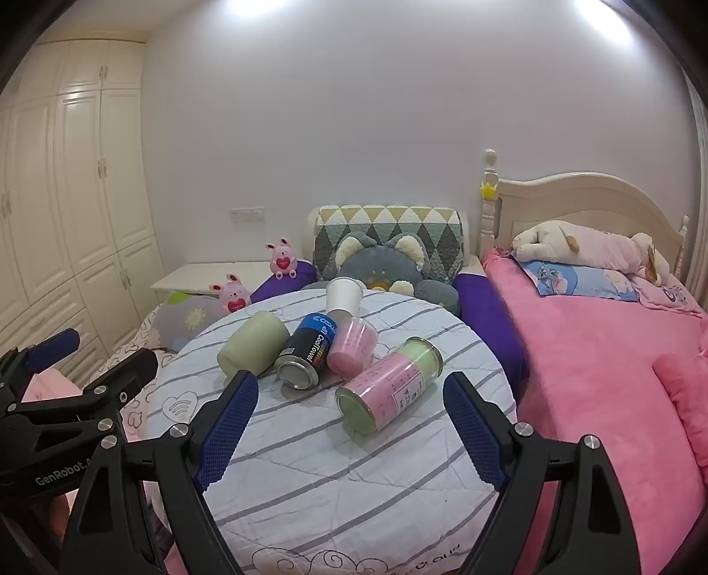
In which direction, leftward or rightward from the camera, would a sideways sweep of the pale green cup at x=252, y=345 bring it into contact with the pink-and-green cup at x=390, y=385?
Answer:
rightward
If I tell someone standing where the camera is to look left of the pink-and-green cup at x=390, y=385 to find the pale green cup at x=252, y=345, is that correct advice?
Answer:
yes
